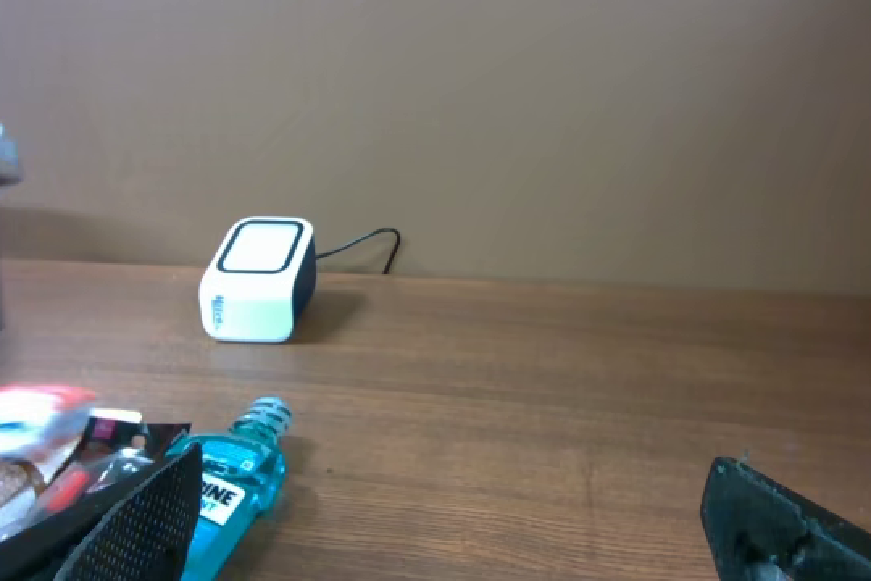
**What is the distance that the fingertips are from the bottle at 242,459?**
about 25.0 cm

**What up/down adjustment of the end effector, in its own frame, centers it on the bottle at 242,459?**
down 14.5 cm

